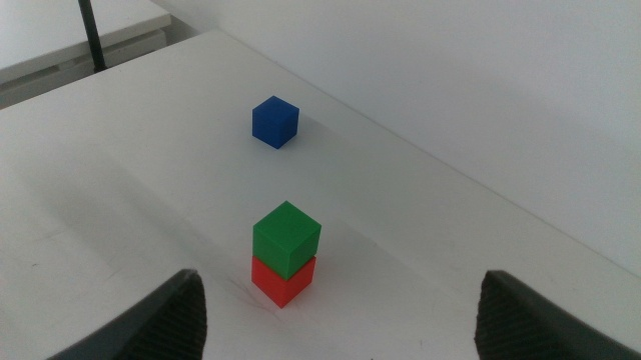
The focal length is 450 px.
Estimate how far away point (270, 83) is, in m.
0.82
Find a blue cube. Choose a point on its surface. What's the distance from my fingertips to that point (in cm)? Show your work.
Where the fingertips would meet: at (345, 299), depth ~ 11.9 cm
Blue cube: at (274, 121), depth ~ 67.1 cm
Forward = object depth - fingertip depth = 67.1 - 11.9 = 55.2 cm
Right of the fingertips ~ -7.5 cm
Down from the fingertips ~ -11.7 cm
Total distance = sqrt(forward**2 + right**2 + down**2) = sqrt(55.2**2 + (-7.5)**2 + (-11.7)**2) = 56.9 cm
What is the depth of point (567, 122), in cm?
57.5
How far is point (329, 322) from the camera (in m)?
0.51
